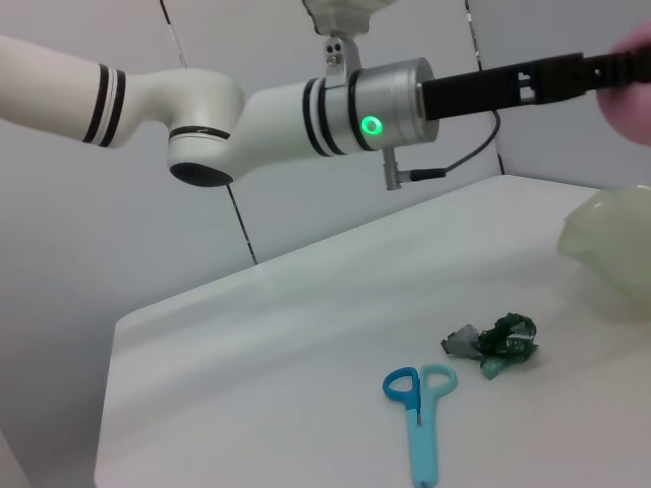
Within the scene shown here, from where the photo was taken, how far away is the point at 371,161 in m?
0.904

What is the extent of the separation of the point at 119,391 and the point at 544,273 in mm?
418

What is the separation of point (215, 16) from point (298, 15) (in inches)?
4.34

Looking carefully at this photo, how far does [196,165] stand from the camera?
0.473 meters

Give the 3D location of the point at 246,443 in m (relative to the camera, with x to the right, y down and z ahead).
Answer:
(-0.062, 0.143, 0.446)

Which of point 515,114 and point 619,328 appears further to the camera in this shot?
point 515,114

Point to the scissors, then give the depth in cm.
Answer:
[419, 413], 41.1 cm

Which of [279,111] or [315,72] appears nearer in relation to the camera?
[279,111]

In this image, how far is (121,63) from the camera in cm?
78.2

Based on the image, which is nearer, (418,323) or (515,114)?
(418,323)

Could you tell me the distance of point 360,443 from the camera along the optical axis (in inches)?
16.04

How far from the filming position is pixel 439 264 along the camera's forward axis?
2.205ft

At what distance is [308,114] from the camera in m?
0.444

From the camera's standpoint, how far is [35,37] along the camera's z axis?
747 mm

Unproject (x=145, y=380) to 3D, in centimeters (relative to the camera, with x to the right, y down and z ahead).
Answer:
(-18.2, 13.2, 60.4)

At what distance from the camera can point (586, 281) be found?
536 millimetres

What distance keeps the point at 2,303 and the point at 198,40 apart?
425 millimetres

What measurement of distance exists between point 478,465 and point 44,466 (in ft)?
2.407
